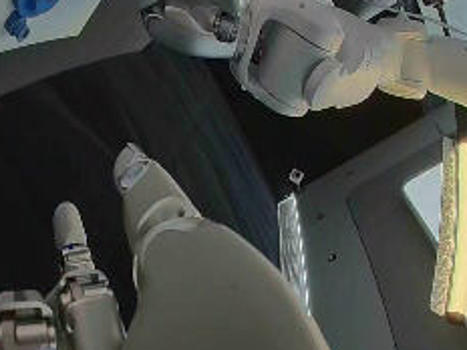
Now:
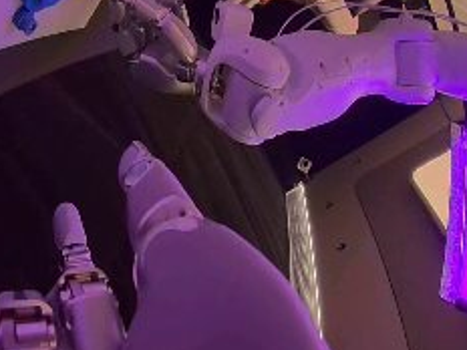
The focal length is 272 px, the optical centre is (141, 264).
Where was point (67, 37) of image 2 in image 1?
[61, 44]
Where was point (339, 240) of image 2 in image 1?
[330, 251]
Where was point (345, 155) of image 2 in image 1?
[337, 168]
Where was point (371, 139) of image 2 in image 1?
[363, 152]
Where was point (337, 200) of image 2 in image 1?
[328, 211]
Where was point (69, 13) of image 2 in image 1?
[63, 20]
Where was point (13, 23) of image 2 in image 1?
[5, 28]
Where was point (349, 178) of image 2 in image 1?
[341, 190]
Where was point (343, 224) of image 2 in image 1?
[334, 236]
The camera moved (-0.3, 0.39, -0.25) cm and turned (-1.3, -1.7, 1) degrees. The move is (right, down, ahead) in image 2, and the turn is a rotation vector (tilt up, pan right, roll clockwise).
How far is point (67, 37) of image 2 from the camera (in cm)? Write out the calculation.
Same point in image 1: (61, 44)
Lens distortion: too large to triangulate
Depth: about 36.8 cm
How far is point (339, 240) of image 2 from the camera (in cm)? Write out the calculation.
Same point in image 1: (330, 251)
Lens distortion: too large to triangulate
Depth: about 179.2 cm
